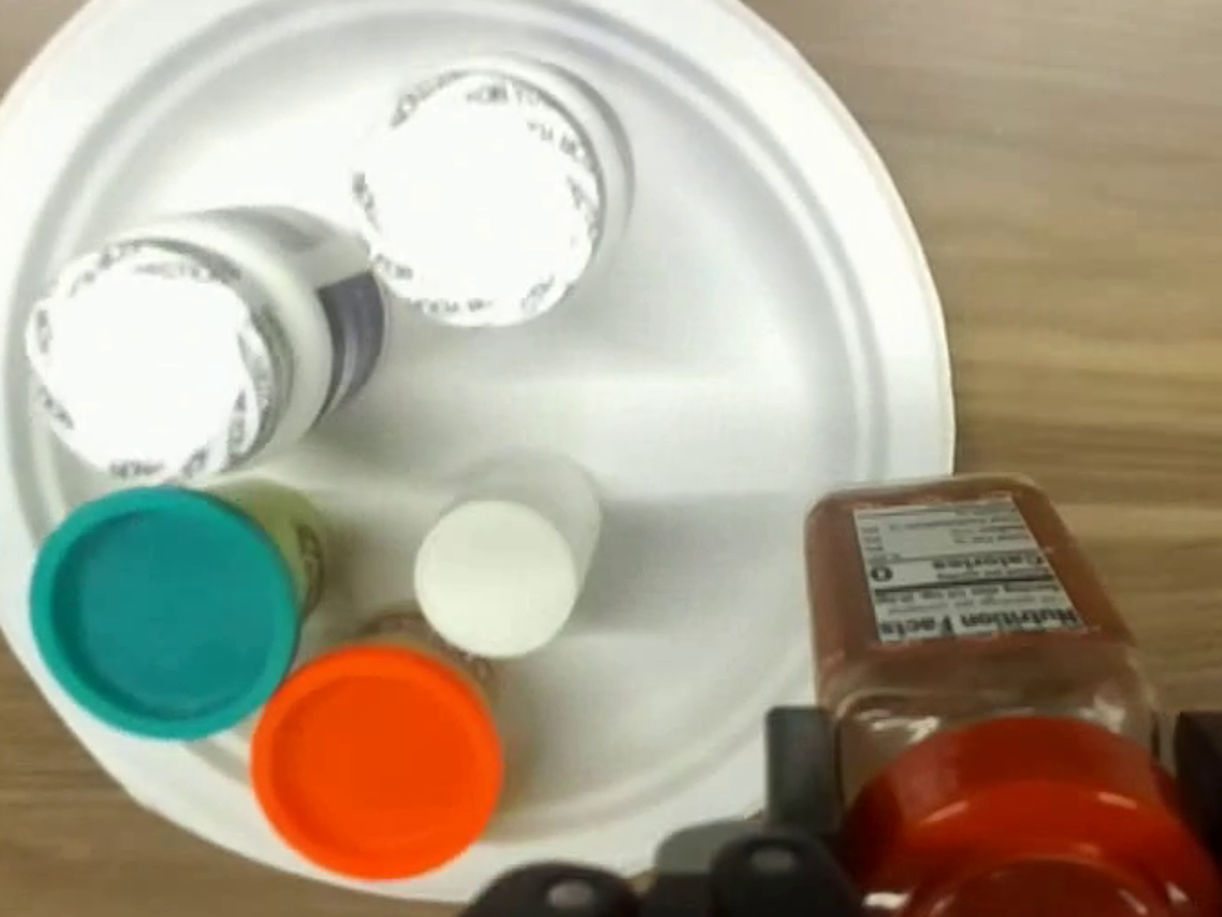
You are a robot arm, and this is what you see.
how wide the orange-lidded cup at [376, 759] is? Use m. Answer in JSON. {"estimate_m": 0.051}
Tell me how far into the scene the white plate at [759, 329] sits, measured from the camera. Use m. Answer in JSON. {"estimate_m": 0.303}
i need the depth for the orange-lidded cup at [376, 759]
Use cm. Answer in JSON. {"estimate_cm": 27.6}
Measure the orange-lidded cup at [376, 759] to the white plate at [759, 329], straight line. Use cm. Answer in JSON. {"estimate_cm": 12.6}
